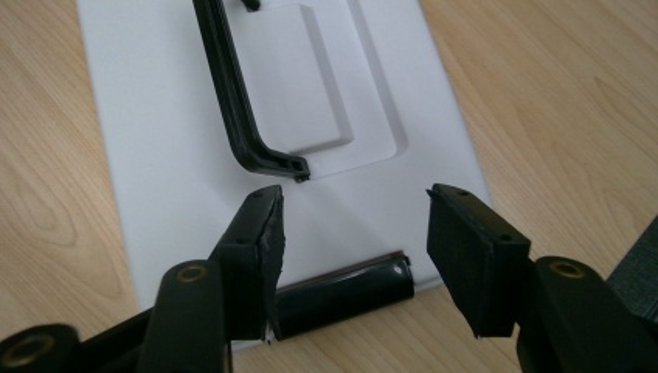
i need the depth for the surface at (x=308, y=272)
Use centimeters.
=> 15.3 cm
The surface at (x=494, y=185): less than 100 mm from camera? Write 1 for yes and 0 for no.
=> 0
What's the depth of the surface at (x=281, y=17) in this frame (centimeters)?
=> 17.6 cm
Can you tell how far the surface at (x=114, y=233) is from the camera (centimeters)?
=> 17.3 cm
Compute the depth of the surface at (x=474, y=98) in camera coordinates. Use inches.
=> 7.8 in
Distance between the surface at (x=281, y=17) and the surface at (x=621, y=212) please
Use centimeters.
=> 21.8 cm
